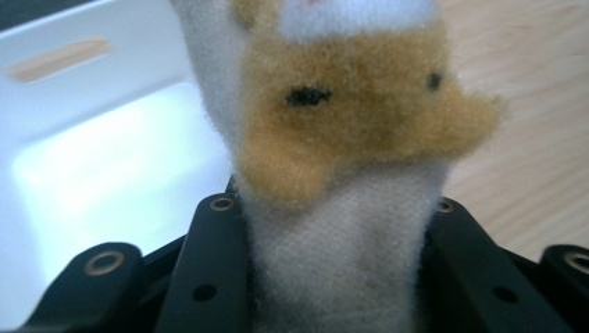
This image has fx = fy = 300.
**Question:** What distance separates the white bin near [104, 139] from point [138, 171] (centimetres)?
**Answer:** 4.7

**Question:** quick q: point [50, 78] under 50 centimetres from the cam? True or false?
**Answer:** True

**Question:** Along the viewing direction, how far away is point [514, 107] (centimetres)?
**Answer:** 29.7

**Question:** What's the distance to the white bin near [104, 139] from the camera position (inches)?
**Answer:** 10.7

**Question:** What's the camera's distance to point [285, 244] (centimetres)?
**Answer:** 6.6

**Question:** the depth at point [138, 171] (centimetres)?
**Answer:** 26.0

